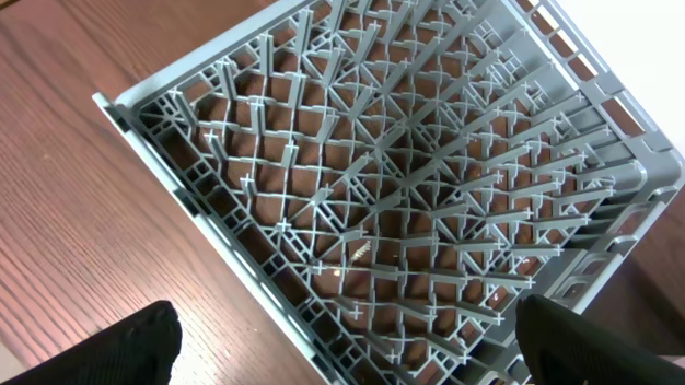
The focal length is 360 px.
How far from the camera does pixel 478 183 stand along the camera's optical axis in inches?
18.30

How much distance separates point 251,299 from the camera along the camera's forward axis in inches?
15.75

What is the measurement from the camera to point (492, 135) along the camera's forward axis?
48.6 cm

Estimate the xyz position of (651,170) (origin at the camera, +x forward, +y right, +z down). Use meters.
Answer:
(0.472, 0.416, -0.030)

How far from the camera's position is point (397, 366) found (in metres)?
0.41

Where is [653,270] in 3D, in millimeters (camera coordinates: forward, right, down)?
(515, 457, 115)

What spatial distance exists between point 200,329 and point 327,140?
25.9 centimetres

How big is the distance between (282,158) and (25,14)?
33.5cm

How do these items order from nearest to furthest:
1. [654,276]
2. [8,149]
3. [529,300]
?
[529,300], [8,149], [654,276]

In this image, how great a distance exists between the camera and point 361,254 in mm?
427

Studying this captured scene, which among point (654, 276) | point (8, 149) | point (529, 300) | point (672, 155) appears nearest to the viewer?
point (529, 300)

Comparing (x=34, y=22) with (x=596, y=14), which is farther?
(x=596, y=14)

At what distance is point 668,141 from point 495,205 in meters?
0.22

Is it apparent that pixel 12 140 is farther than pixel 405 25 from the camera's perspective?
No

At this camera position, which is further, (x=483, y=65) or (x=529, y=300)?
(x=483, y=65)

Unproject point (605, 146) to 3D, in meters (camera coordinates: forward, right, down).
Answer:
(0.504, 0.378, -0.067)

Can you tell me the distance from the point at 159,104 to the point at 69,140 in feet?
0.35

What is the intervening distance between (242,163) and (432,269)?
265mm

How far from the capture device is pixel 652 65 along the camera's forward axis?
0.53 m

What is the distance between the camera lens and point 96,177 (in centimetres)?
39.0

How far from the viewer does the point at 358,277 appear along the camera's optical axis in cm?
42.3

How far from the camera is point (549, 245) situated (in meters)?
0.46

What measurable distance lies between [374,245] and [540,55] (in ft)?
1.15
